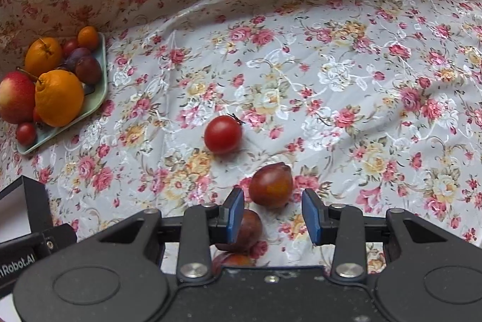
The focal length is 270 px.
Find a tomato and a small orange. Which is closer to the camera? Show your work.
Tomato: pixel (223, 132), depth ≈ 22.4 cm
Small orange: pixel (87, 37), depth ≈ 27.8 cm
Depths: 22.4 < 27.8
Closer to the camera: tomato
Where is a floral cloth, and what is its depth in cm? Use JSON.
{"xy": [375, 55], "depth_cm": 28.5}
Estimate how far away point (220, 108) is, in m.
0.260
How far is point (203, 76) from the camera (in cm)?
27.6
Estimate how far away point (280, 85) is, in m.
0.269
